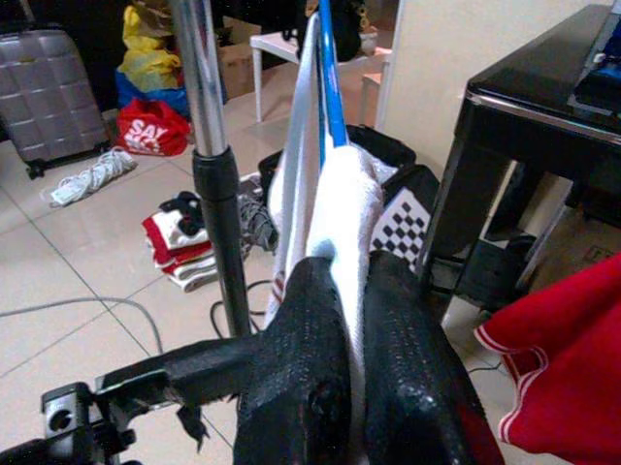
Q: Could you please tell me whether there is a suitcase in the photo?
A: Yes, there is a grey suitcase standing on the left.
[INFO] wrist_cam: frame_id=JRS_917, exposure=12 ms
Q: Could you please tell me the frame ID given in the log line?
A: The frame ID in the log line is JRS_917.
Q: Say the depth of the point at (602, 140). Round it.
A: Roughly 0.41 m.
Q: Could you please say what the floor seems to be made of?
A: The floor seems to be made of glossy ceramic tiles.
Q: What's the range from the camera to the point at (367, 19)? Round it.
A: Roughly 1.44 m.
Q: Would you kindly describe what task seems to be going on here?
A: The black gripper seems to be handling a white cloth that is on or beside a blue hanger.
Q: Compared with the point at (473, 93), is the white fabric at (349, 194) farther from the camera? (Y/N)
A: N.
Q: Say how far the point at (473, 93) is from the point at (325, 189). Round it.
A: Roughly 0.49 m.
